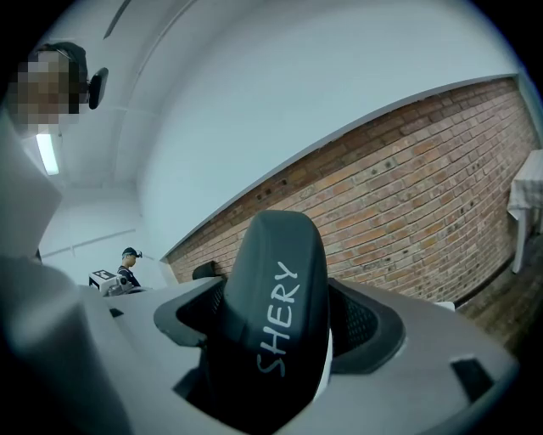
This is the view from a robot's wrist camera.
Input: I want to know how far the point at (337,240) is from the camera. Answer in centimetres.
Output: 65.7
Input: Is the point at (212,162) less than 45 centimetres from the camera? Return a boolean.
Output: false
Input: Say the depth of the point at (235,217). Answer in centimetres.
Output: 95.6
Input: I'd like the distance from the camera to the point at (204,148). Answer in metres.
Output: 0.791
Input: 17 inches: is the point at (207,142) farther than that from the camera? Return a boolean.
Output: true
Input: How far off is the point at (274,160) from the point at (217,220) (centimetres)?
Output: 72.6
